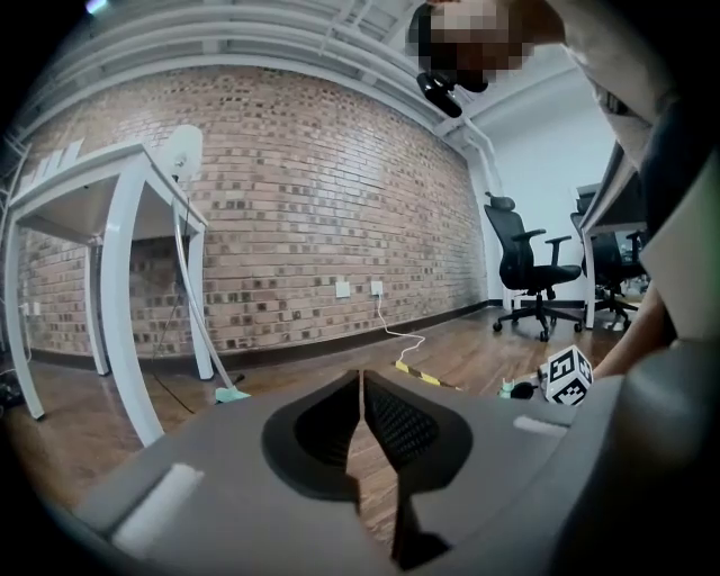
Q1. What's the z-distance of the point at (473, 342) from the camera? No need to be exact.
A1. 37 in.

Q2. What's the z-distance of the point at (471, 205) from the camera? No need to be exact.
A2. 79 in.

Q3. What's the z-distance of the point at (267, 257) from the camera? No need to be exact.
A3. 32 in.

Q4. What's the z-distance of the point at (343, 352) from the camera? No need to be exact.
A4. 39 in.

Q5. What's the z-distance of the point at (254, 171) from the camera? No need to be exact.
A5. 30 in.

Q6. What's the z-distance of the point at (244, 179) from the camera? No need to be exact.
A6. 29 in.

